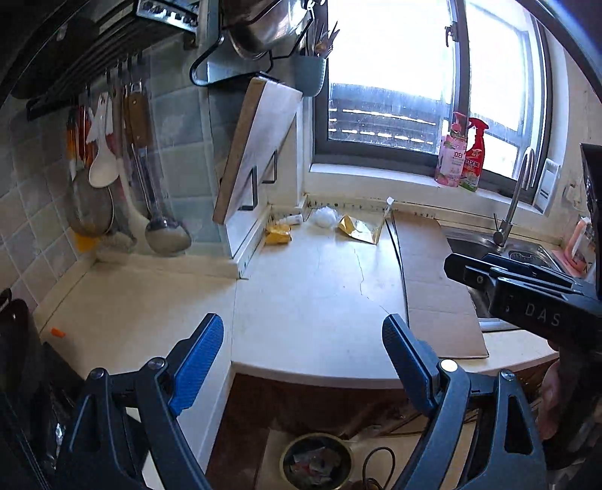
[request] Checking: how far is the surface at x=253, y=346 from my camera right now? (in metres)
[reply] 0.338
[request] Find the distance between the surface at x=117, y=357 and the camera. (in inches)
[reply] 11.3
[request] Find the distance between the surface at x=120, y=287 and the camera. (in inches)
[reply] 16.9
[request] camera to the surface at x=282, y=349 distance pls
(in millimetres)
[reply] 335
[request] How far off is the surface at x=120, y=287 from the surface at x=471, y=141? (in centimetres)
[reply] 114.8
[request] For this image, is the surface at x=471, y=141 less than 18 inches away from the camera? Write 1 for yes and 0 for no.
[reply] 0
